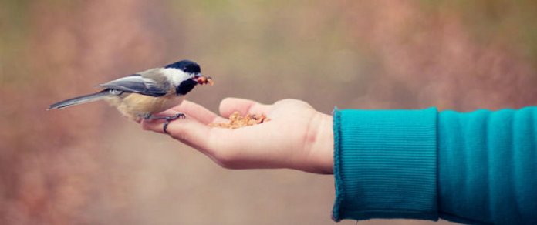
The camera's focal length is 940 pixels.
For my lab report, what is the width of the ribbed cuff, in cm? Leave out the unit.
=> 8.7
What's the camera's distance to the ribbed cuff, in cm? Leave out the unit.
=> 76.1
